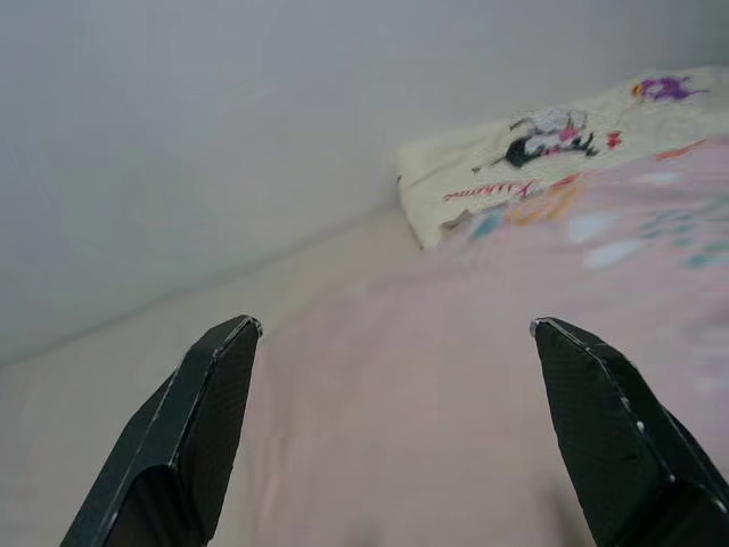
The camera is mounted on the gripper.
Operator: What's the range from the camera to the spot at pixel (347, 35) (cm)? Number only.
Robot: 81.7
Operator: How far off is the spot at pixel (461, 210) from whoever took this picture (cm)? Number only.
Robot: 72.7
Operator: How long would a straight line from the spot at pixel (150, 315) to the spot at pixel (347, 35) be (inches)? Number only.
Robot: 24.4
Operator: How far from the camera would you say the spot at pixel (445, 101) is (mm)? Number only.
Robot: 879
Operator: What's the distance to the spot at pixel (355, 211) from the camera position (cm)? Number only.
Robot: 91.5
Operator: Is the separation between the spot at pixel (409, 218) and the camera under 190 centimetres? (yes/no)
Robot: yes
